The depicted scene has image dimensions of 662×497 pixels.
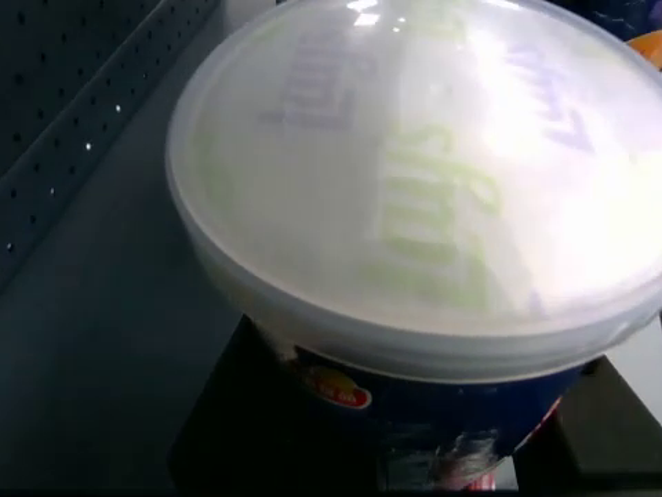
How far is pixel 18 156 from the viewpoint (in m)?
0.30

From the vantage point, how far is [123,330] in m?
0.28

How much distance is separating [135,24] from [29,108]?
0.462 feet

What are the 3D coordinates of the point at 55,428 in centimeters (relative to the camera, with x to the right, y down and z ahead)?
(-14.5, 9.5, 24.7)

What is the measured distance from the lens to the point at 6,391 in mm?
260

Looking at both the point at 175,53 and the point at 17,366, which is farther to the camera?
the point at 175,53

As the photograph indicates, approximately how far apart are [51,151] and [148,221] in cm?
7.9

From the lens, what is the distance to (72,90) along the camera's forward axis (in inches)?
13.43

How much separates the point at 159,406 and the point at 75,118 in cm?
22.5

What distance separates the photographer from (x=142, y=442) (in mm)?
241

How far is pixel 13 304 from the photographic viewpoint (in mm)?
293

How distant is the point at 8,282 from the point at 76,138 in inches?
4.49

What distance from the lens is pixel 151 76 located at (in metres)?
0.43

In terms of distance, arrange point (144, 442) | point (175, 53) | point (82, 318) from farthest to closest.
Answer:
point (175, 53) > point (82, 318) > point (144, 442)

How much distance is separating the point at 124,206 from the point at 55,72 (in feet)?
0.33

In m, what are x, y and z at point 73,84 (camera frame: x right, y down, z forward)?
(-0.186, -0.118, 0.340)

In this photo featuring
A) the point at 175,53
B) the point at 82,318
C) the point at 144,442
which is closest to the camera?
the point at 144,442

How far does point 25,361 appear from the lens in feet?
0.89

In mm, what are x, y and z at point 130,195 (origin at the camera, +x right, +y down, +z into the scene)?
(-151, -40, 353)

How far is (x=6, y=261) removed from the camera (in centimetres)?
29.9

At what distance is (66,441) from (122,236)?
0.452 ft

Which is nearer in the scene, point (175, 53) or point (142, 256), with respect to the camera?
point (142, 256)
